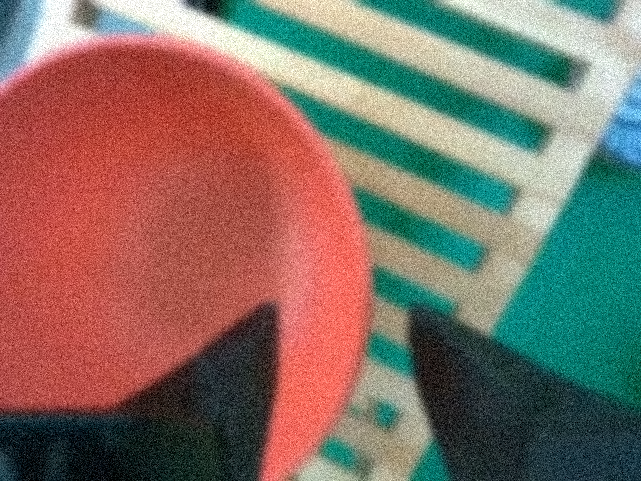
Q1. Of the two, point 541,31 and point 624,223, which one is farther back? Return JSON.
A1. {"estimate": "point 624,223"}

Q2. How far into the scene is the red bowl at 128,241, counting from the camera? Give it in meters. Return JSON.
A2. {"estimate_m": 0.176}

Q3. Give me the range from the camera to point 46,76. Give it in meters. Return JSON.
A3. {"estimate_m": 0.122}

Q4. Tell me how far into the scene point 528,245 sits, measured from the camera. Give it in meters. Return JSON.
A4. {"estimate_m": 0.178}

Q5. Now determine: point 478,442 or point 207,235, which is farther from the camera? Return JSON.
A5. {"estimate": "point 207,235"}

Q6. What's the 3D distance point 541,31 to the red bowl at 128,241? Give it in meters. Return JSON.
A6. {"estimate_m": 0.185}

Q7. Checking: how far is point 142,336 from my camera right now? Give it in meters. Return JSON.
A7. {"estimate_m": 0.176}

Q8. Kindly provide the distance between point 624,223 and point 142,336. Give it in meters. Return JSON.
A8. {"estimate_m": 0.338}

